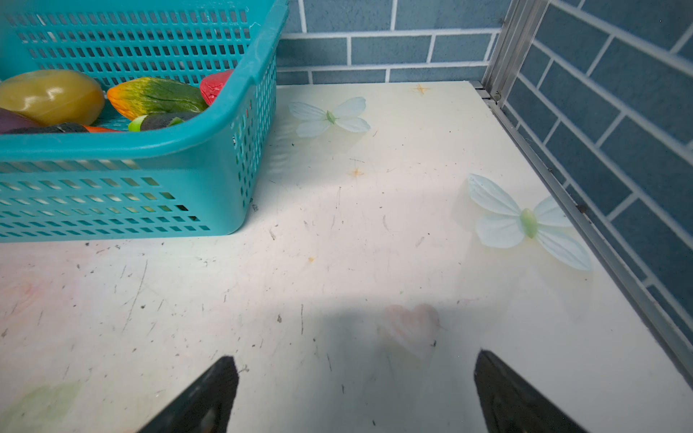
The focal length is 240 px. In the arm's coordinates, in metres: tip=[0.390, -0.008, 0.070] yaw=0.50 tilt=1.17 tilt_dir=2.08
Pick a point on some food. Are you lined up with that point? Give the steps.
Food: pixel (70, 91)
Spot straight below the gripper: (352, 392)
Gap right in the picture ≈ -0.284 m
Gap up in the picture ≈ 0.237 m
Picture right, in the arm's axes = (cos(yaw), sin(yaw)) = (cos(0.50), sin(0.50)) = (0.878, 0.479)
Picture up, in the arm's axes = (-sin(yaw), cos(yaw)) = (-0.479, 0.878)
Move = gap right * picture right + gap up * picture up = -0.284 * (0.878, 0.479) + 0.237 * (-0.479, 0.878) = (-0.363, 0.072) m
Goal = tip + move = (0.390, -0.008) + (-0.363, 0.072) = (0.027, 0.064) m
Distance to move = sqrt((-0.363)^2 + 0.072^2) = 0.370 m
Lined up (within 0.02 m)? 0.370 >= 0.02, so no
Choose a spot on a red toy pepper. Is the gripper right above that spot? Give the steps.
Red toy pepper: pixel (213, 83)
Spot straight below the gripper: (352, 392)
Gap right in the picture ≈ -0.147 m
Gap up in the picture ≈ 0.255 m
Picture right, in the arm's axes = (cos(yaw), sin(yaw)) = (cos(0.50), sin(0.50)) = (0.878, 0.479)
Picture up, in the arm's axes = (-sin(yaw), cos(yaw)) = (-0.479, 0.878)
Move = gap right * picture right + gap up * picture up = -0.147 * (0.878, 0.479) + 0.255 * (-0.479, 0.878) = (-0.251, 0.153) m
Goal = tip + move = (0.390, -0.008) + (-0.251, 0.153) = (0.139, 0.145) m
Distance to move = sqrt((-0.251)^2 + 0.153^2) = 0.294 m
Lined up (within 0.02 m)? 0.294 >= 0.02, so no
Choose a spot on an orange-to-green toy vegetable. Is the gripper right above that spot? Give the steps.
Orange-to-green toy vegetable: pixel (140, 96)
Spot straight below the gripper: (352, 392)
Gap right in the picture ≈ -0.218 m
Gap up in the picture ≈ 0.237 m
Picture right, in the arm's axes = (cos(yaw), sin(yaw)) = (cos(0.50), sin(0.50)) = (0.878, 0.479)
Picture up, in the arm's axes = (-sin(yaw), cos(yaw)) = (-0.479, 0.878)
Move = gap right * picture right + gap up * picture up = -0.218 * (0.878, 0.479) + 0.237 * (-0.479, 0.878) = (-0.305, 0.104) m
Goal = tip + move = (0.390, -0.008) + (-0.305, 0.104) = (0.085, 0.096) m
Distance to move = sqrt((-0.305)^2 + 0.104^2) = 0.322 m
Lined up (within 0.02 m)? 0.322 >= 0.02, so no
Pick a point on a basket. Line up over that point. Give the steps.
Basket: pixel (167, 182)
Spot straight below the gripper: (352, 392)
Gap right in the picture ≈ -0.111 m
Gap up in the picture ≈ 0.093 m
Picture right, in the arm's axes = (cos(yaw), sin(yaw)) = (cos(0.50), sin(0.50)) = (0.878, 0.479)
Picture up, in the arm's axes = (-sin(yaw), cos(yaw)) = (-0.479, 0.878)
Move = gap right * picture right + gap up * picture up = -0.111 * (0.878, 0.479) + 0.093 * (-0.479, 0.878) = (-0.142, 0.028) m
Goal = tip + move = (0.390, -0.008) + (-0.142, 0.028) = (0.248, 0.020) m
Distance to move = sqrt((-0.142)^2 + 0.028^2) = 0.145 m
Lined up before the move (within 0.02 m)? 0.145 >= 0.02, so no
